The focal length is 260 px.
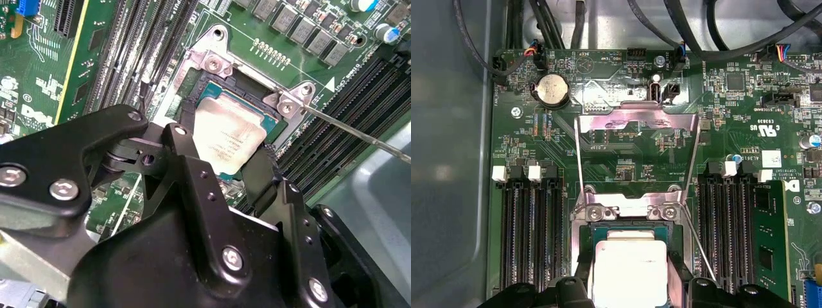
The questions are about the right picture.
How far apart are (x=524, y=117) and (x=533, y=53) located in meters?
0.040

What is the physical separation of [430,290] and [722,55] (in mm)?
204

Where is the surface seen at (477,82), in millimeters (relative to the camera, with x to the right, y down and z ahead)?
(-83, -45, 153)

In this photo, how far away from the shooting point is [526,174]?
15.7cm

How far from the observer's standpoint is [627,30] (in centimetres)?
18.8

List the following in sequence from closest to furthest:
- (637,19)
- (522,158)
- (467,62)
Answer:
(467,62) → (522,158) → (637,19)

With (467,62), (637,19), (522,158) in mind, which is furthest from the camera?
(637,19)

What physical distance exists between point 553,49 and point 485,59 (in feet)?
0.141

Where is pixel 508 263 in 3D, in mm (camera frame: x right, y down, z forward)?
(-66, 66, 156)

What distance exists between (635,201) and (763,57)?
0.429ft

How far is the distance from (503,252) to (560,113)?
0.095m

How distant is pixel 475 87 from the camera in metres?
0.151

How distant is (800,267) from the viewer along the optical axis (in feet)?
0.536

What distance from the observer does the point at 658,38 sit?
187 millimetres

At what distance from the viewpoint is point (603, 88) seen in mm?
170

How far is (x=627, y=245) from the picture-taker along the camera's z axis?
150 mm

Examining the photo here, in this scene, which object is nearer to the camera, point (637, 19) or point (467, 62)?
point (467, 62)

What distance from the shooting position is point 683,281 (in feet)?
0.377

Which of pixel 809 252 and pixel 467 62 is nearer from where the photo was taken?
pixel 467 62

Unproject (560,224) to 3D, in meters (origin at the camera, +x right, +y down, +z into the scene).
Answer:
(-0.034, 0.043, 0.159)

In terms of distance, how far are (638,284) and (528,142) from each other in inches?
4.33

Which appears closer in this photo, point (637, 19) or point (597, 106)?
point (597, 106)

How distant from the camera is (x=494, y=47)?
6.71 inches
